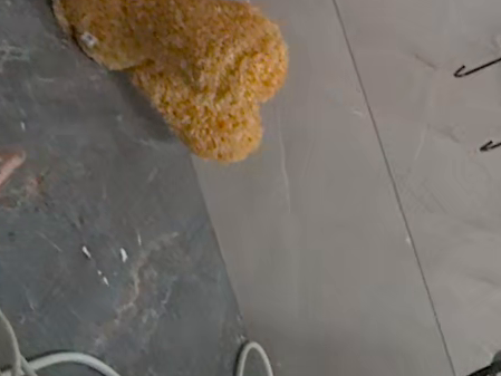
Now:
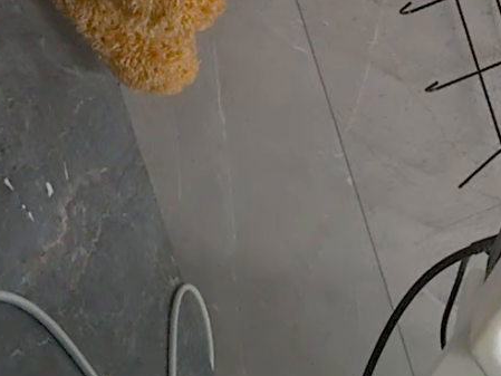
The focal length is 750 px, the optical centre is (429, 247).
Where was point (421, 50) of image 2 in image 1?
[476, 111]
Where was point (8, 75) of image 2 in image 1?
[88, 150]
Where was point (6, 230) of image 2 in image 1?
[83, 295]
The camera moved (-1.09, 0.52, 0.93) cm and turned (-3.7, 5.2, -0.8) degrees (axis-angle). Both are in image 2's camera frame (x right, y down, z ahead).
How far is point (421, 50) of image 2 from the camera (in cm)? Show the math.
Same point in image 1: (476, 111)
Lens distortion: small, but non-square pixels can throw off triangulation
Estimated depth: about 73.9 cm
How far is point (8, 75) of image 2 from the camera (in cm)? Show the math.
Same point in image 1: (88, 150)
Lens distortion: small, but non-square pixels can throw off triangulation
Estimated depth: about 51.8 cm
